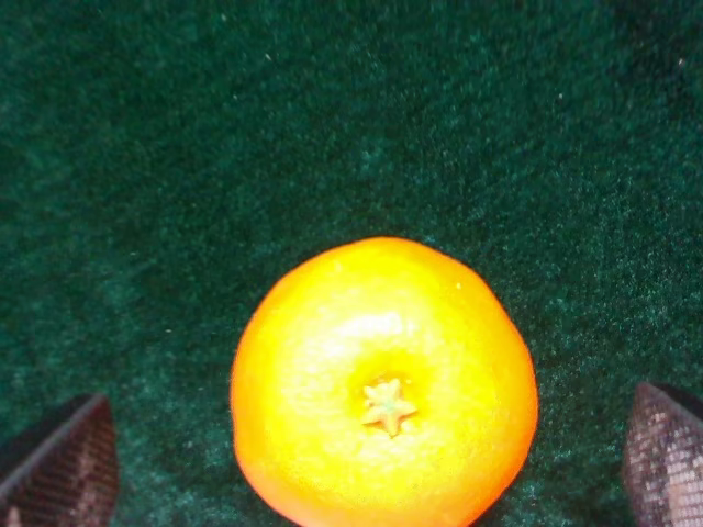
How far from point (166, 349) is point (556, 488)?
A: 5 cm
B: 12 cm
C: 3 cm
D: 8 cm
B
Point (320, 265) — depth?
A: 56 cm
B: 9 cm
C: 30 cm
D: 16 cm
D
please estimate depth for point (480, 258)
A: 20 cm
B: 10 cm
A
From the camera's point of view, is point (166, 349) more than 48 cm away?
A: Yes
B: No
B
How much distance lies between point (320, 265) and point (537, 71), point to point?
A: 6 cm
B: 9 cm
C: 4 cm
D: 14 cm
B
